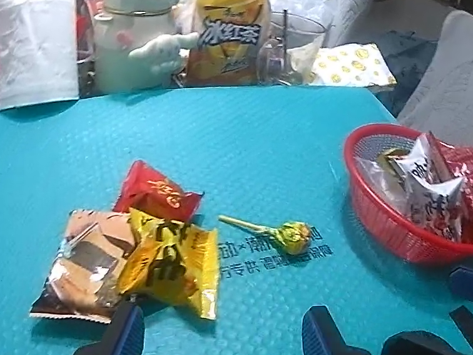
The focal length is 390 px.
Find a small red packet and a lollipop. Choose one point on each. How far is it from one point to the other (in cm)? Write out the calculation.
Small red packet: at (159, 192), depth ≈ 28.9 cm
Lollipop: at (293, 237), depth ≈ 29.7 cm
Difference across the image ≈ 10.9 cm
Depth difference = 29.7 - 28.9 = 0.8 cm
Distance = sqrt(difference across the image^2 + depth difference^2) = sqrt(10.9^2 + 0.8^2) = 10.9 cm
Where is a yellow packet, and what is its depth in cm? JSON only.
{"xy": [174, 264], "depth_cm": 24.1}
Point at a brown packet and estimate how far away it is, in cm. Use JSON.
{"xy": [84, 273], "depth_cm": 24.0}
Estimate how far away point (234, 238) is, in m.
0.313
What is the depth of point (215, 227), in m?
0.318
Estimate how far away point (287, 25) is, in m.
0.445
